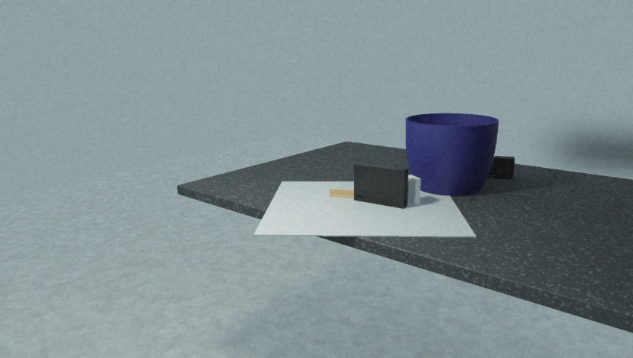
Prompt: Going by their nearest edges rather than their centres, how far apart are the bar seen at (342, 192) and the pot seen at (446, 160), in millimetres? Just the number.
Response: 164

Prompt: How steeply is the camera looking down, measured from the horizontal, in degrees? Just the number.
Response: 15

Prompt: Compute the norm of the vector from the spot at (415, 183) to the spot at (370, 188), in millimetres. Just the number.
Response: 105

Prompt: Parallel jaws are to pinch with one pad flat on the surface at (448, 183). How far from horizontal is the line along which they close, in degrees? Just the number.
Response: 16

